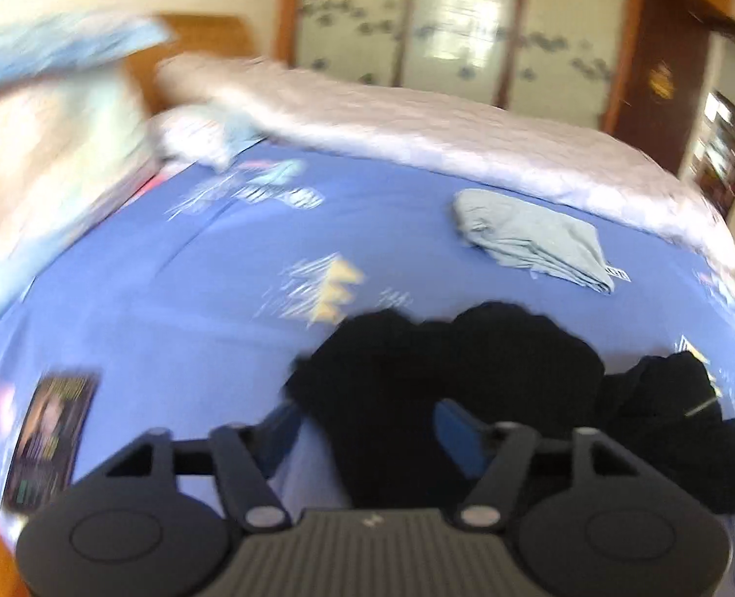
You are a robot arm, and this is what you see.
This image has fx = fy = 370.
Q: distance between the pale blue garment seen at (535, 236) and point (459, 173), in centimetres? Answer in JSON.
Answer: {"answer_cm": 34.0}
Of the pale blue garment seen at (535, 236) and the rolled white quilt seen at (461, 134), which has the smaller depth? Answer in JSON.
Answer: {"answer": "pale blue garment"}
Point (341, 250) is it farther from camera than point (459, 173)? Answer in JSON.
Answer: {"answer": false}
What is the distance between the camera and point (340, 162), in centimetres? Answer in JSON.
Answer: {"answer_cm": 84.2}
